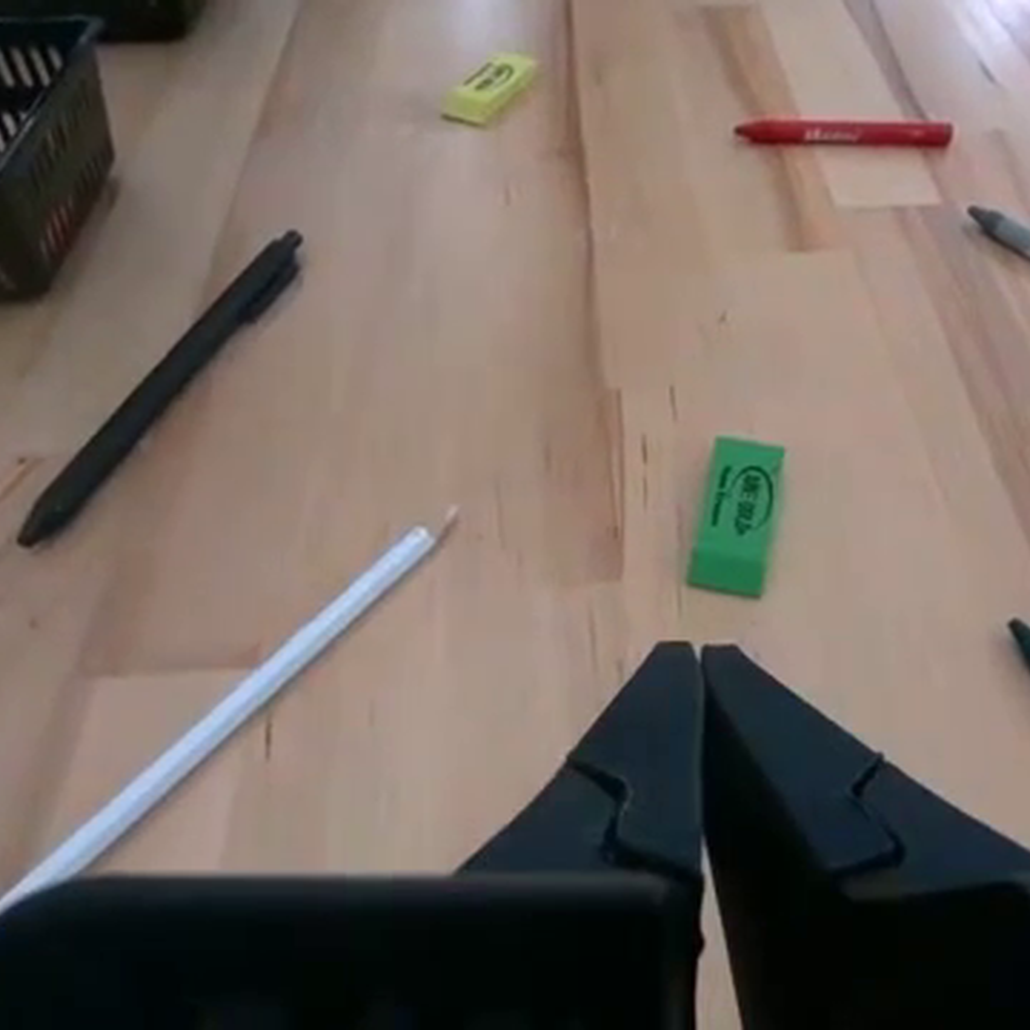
Tapping the green eraser on its left edge sends it which way, toward the centre or away from the centre of the image?
Away from the centre
Would a gripper starting at the right edge of the image have less or more risk of hitting the green eraser than one at the left edge?
More
